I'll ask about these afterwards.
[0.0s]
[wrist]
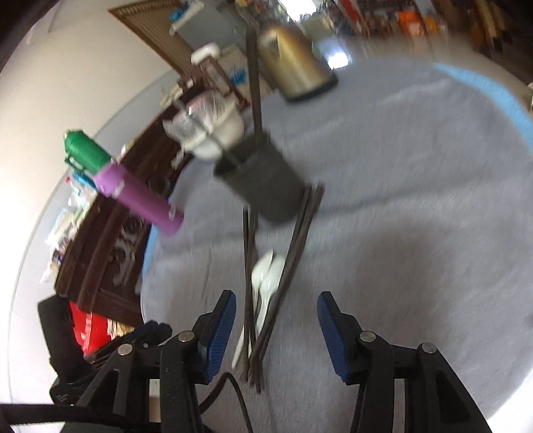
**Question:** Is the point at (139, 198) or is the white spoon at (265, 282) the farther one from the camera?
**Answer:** That's the point at (139, 198).

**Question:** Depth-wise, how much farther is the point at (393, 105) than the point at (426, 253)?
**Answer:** 5.0 in farther.

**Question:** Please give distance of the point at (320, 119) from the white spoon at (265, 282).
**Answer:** Looks like 12.1 in.

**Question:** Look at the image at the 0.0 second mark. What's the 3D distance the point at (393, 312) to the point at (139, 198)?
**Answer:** approx 17.5 in

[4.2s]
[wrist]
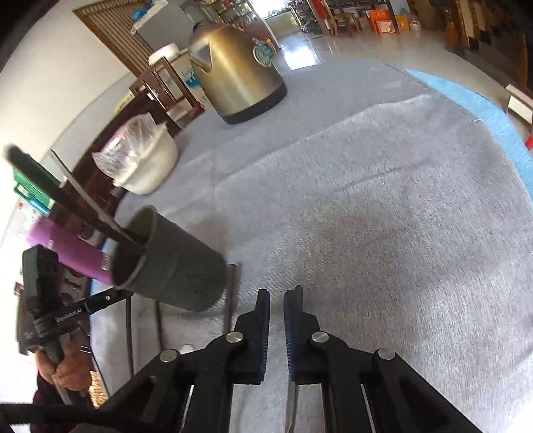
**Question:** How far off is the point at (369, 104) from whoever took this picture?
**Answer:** I'd say 10.2 in.

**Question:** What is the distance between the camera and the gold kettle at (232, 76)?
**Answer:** It's 12.6 in away.

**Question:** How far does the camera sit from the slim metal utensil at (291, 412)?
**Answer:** 4.5 in.

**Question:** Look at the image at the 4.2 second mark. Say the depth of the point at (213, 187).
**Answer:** The point at (213, 187) sits about 12.3 in away.

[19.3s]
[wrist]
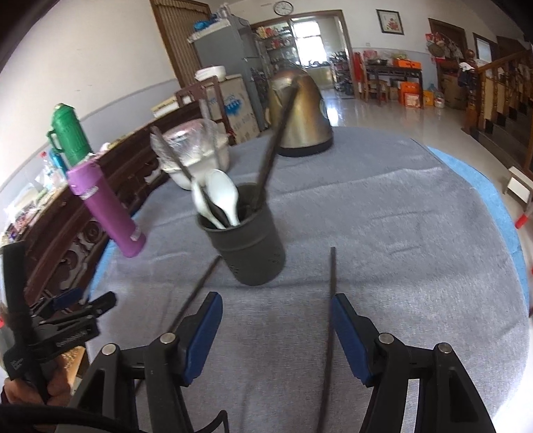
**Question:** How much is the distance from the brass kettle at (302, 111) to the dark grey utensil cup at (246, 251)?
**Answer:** Estimated: 14.1 in.

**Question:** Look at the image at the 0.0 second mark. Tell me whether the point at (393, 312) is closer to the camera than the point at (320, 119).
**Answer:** Yes

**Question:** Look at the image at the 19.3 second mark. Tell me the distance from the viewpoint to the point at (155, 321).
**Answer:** The point at (155, 321) sits about 9.6 in away.

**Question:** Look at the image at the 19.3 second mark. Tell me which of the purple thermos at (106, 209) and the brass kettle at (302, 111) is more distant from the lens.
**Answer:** The brass kettle is the more distant one.

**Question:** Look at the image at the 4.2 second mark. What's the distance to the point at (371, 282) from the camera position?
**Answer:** It's about 5.8 in away.

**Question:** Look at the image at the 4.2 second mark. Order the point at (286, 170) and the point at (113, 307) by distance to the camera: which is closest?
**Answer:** the point at (286, 170)

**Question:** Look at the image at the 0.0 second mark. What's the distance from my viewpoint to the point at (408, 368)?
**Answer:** Somewhere near 2.1 in.

